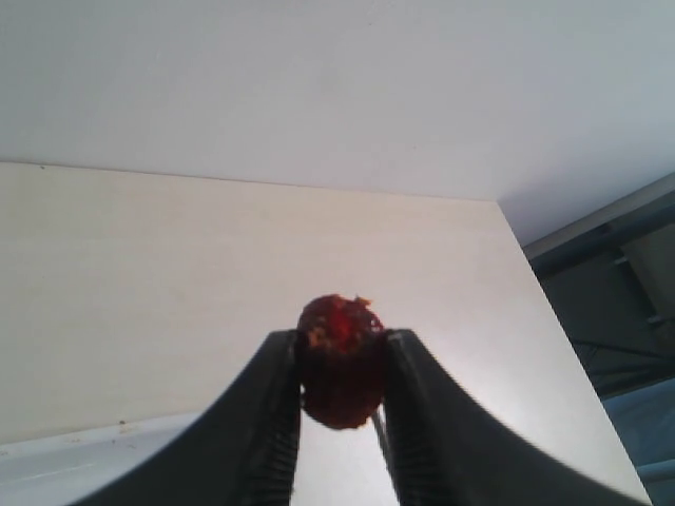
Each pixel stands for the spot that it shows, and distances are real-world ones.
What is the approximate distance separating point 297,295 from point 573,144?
1.557ft

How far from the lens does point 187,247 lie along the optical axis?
0.361m

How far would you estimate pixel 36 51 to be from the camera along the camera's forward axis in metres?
0.243

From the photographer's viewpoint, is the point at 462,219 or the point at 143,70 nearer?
the point at 143,70

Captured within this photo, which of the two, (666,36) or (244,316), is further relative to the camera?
(666,36)

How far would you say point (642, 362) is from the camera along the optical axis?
2.027m

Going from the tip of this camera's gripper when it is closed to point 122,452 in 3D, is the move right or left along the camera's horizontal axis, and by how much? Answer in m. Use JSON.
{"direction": "left", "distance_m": 0.110}

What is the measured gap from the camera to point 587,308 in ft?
10.094

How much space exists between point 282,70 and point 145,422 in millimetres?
218

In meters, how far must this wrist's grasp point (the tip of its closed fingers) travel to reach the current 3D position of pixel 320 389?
0.012

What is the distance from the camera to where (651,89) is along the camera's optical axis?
0.614 metres

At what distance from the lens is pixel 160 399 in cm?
29.6

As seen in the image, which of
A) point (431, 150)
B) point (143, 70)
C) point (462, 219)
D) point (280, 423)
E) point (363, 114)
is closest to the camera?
point (280, 423)

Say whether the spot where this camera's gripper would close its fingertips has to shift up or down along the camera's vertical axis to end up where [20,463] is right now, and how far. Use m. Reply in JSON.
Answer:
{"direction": "down", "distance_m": 0.073}

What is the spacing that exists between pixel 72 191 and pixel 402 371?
0.291m

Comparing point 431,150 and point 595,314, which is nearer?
point 431,150

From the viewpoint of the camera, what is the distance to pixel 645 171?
1029 millimetres

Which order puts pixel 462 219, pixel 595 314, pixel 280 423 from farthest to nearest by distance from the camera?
pixel 595 314 > pixel 462 219 > pixel 280 423

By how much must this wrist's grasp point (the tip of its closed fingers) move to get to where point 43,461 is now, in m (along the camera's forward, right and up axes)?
(0.122, -0.136, -0.075)

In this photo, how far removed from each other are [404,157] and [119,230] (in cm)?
28.5

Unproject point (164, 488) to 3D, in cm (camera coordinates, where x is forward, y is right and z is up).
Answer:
(6.2, -2.0, -3.0)

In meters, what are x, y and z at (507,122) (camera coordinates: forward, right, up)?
(0.540, 0.178, 0.111)

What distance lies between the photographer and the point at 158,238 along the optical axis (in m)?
0.348

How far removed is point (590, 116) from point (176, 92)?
50.7 cm

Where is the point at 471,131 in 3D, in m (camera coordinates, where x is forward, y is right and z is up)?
(0.525, 0.137, 0.099)

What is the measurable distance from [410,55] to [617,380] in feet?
6.862

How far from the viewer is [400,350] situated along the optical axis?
10.2cm
